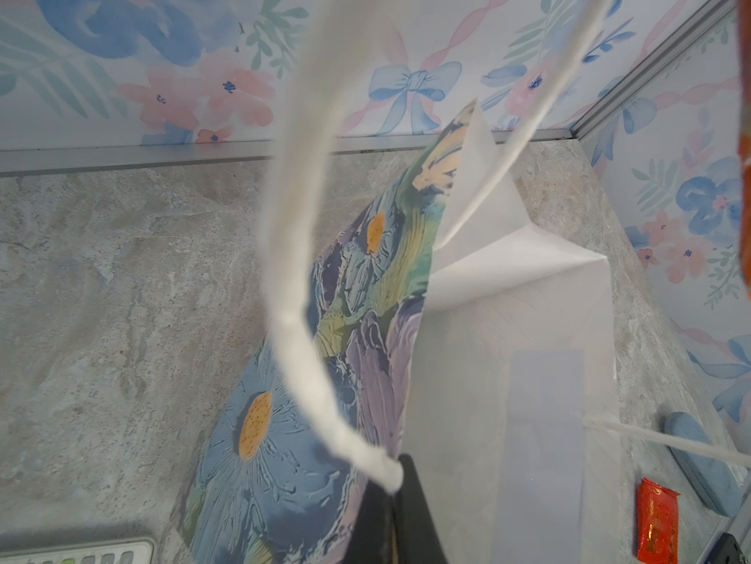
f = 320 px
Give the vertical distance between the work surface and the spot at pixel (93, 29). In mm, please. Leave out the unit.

103

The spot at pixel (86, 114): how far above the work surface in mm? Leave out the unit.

24

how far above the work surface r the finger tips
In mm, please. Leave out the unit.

260

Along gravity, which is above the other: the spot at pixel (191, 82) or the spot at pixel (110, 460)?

spot at pixel (191, 82)

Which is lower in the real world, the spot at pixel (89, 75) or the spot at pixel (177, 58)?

spot at pixel (89, 75)

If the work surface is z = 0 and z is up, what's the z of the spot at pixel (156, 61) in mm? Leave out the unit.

81

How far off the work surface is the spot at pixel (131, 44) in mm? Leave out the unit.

95

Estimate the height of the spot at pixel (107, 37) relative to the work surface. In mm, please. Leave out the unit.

99

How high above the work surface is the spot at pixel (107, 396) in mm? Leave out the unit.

0

